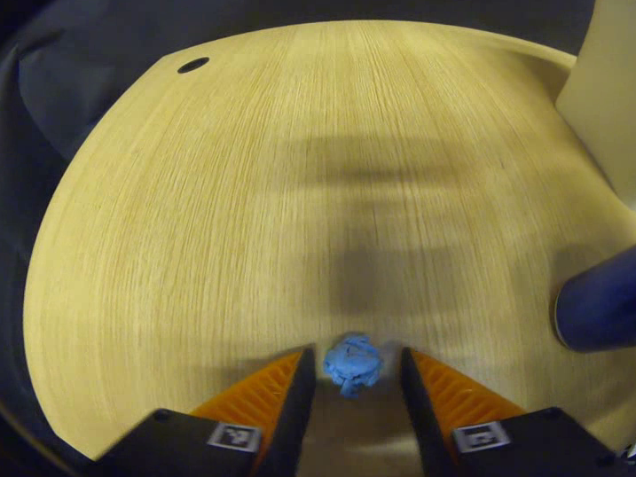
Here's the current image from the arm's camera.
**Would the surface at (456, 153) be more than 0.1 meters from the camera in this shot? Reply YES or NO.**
YES.

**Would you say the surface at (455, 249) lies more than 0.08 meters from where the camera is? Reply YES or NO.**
YES.

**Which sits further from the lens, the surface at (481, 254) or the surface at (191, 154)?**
The surface at (191, 154).

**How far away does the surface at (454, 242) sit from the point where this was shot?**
Approximately 0.17 meters.

